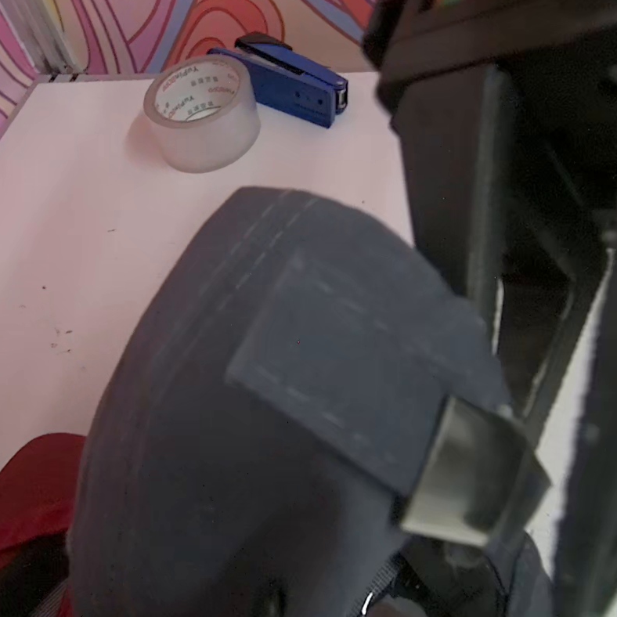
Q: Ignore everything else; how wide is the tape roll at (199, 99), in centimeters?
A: 9.3
